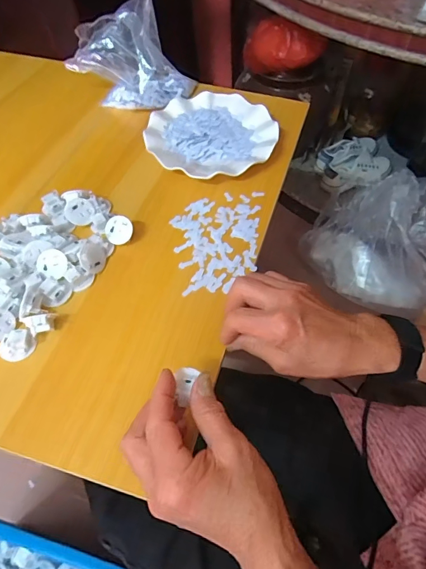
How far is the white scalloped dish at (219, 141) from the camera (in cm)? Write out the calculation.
Edges: (144, 142), (279, 127)
Real span ~ 19.7 cm
Span in the image = sqrt((279 - 144)**2 + (142 - 127)**2) = 136 px
Focal length ~ 380 px
Distance from the camera = focal length * real span / span in the image = 380 * 19.7 / 136 = 55.0 cm
